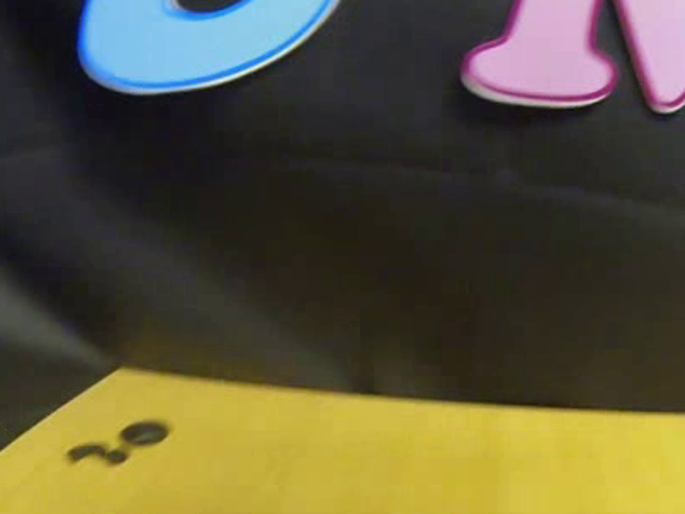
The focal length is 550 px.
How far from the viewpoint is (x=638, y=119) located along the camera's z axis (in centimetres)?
38.5

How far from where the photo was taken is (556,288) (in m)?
0.45

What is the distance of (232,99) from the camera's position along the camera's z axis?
0.46 meters

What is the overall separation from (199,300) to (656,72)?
472mm

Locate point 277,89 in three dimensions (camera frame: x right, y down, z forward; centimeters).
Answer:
(-6.7, -15.7, 44.7)

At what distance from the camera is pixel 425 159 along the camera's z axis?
1.442ft

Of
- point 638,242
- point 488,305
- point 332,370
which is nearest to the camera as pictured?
point 638,242

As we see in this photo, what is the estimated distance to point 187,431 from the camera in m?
0.49

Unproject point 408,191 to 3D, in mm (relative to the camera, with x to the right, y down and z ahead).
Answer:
(53, -61, 452)

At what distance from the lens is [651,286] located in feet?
1.39

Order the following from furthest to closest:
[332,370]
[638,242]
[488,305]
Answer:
[332,370] → [488,305] → [638,242]

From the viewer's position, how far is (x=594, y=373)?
46.8 centimetres

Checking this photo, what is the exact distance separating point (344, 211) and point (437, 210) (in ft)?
0.26

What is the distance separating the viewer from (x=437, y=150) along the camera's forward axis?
17.11 inches

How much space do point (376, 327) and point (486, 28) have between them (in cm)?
31.0

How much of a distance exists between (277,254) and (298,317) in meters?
0.07

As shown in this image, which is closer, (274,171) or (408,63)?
(408,63)

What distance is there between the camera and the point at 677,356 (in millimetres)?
434

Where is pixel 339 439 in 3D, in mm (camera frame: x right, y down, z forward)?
(-11, 178, 465)

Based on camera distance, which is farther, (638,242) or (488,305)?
(488,305)

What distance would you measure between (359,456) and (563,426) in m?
0.20

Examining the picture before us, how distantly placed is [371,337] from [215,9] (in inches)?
14.70

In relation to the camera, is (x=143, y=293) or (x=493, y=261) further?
(x=143, y=293)
